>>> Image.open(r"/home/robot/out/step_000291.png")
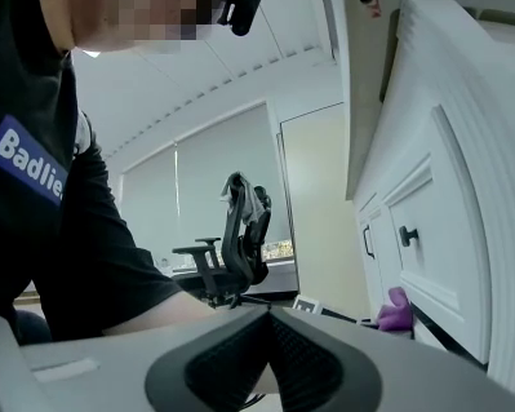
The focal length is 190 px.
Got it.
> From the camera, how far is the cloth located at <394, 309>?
0.8 feet
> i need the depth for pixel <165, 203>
10.6 feet
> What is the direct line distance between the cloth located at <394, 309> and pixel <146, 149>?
13.9 feet
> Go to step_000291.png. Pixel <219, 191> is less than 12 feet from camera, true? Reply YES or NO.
YES
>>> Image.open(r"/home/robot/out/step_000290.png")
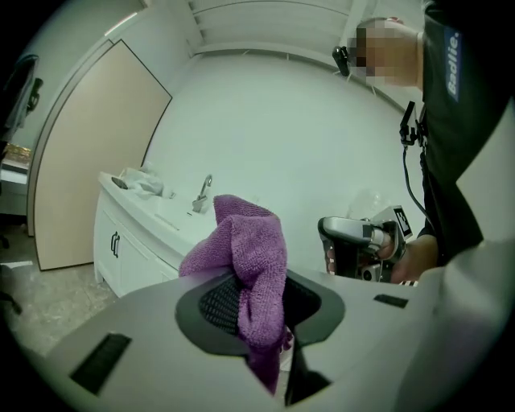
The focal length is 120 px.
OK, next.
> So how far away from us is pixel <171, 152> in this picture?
3.1 feet
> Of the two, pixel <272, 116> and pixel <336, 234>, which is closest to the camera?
Pixel <336, 234>
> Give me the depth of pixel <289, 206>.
2.7 feet
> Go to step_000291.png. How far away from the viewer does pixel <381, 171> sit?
1.2 feet
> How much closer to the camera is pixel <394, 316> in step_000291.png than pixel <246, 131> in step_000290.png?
2.1 feet
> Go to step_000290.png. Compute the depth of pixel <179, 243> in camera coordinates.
1.0 feet
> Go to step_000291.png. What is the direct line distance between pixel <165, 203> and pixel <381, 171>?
11.2 feet
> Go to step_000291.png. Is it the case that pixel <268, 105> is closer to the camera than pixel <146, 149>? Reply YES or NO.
YES
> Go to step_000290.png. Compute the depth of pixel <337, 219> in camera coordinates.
0.5 feet
